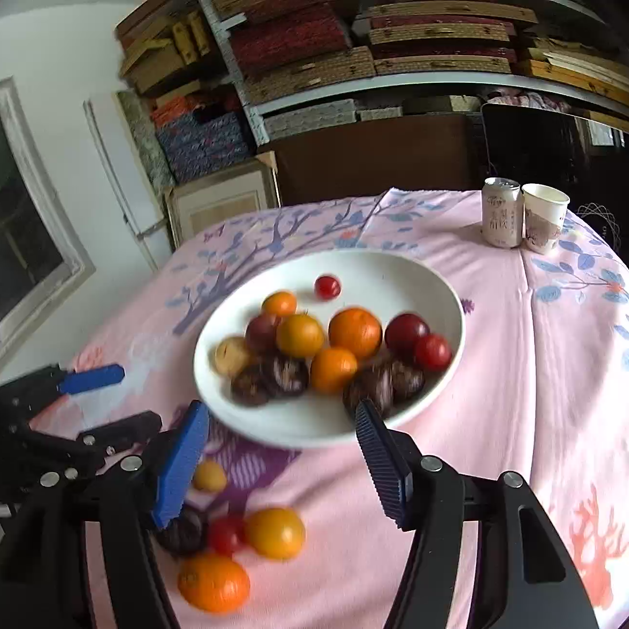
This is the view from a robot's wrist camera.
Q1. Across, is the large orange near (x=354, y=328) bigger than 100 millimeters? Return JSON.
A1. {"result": false}

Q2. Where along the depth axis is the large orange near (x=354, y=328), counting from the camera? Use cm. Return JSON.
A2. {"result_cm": 23}

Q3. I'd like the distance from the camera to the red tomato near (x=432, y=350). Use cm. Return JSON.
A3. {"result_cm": 19}

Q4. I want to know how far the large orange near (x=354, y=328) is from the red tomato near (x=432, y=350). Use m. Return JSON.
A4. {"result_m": 0.07}

